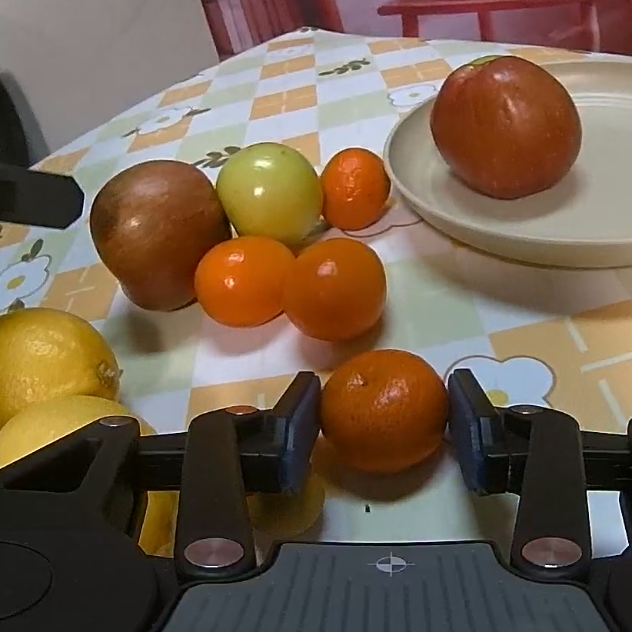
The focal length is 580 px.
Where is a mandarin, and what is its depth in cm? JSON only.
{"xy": [383, 410], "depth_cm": 13.0}
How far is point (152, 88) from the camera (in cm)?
120.3
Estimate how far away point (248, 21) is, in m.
0.85
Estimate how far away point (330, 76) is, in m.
0.48
